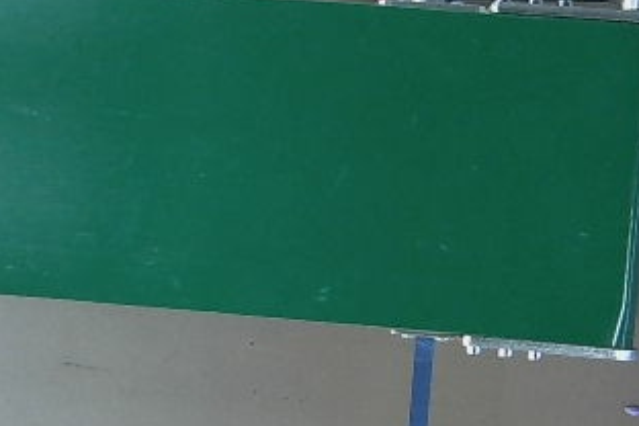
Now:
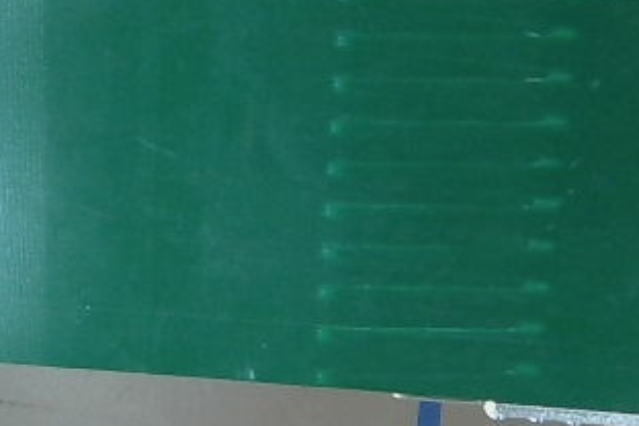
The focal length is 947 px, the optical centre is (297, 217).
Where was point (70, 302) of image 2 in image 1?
[141, 252]
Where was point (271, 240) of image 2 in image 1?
[297, 205]
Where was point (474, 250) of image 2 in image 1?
[452, 214]
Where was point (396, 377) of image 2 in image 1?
[393, 314]
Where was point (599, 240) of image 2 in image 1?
[547, 206]
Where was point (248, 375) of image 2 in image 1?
[278, 312]
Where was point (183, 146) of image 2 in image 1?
[231, 132]
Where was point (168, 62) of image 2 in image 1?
[222, 70]
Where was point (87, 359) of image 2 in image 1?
[152, 298]
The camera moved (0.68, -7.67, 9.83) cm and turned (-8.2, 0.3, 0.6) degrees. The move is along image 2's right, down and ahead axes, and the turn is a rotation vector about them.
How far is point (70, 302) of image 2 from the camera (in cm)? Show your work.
In image 1: (141, 252)
Lens distortion: small
Without the rotation = (141, 252) rotated by (8.2, -0.3, -0.6) degrees = (135, 118)
Parallax in y = 118 - 302 = -184 px
Pixels from centre = 118 - 217 = -99 px
Depth = (focal length × move down - pixels from centre × move ahead) / parallax = (947 × (-7.67) - (-99) × 9.83) / (-184) = (-7263.49 - (-973.17)) / (-184) = -6290.32 / (-184) = 34.2 cm
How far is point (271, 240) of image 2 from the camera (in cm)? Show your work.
In image 1: (297, 205)
Lens distortion: small
Without the rotation = (297, 205) rotated by (8.2, -0.3, -0.6) degrees = (291, 68)
Parallax in y = 68 - 240 = -172 px
Pixels from centre = 68 - 217 = -149 px
Depth = (focal length × move down - pixels from centre × move ahead) / parallax = (947 × (-7.67) - (-149) × 9.83) / (-172) = (-7263.49 - (-1464.67)) / (-172) = -5798.82 / (-172) = 33.7 cm
